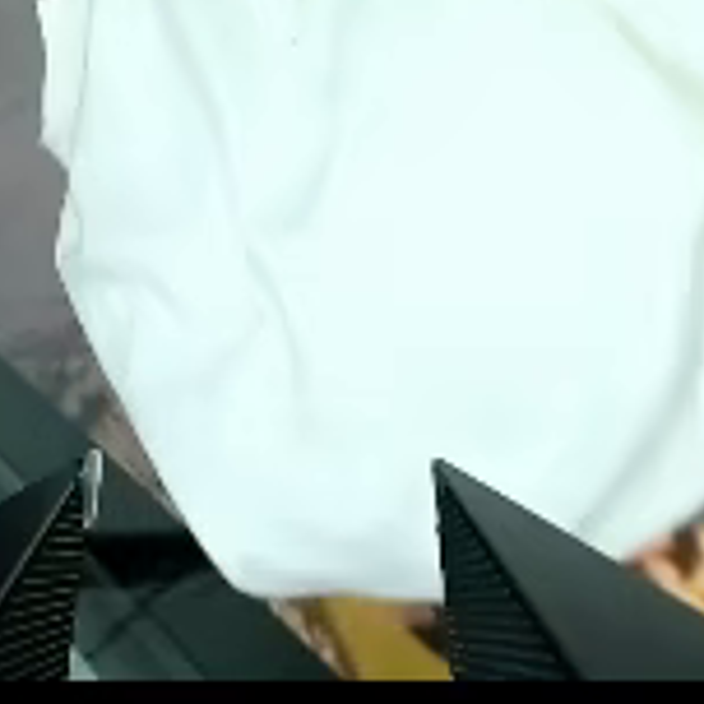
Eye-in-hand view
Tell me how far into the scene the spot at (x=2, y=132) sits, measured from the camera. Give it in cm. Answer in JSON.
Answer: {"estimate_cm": 59.8}
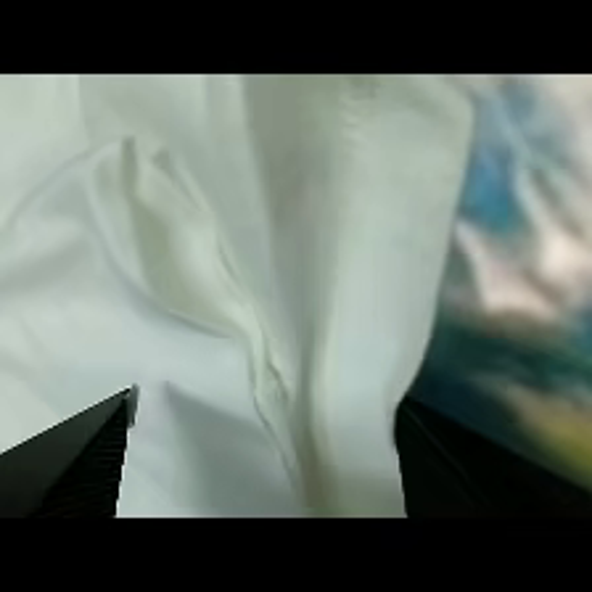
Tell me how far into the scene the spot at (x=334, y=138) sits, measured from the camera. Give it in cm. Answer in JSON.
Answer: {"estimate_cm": 17.2}
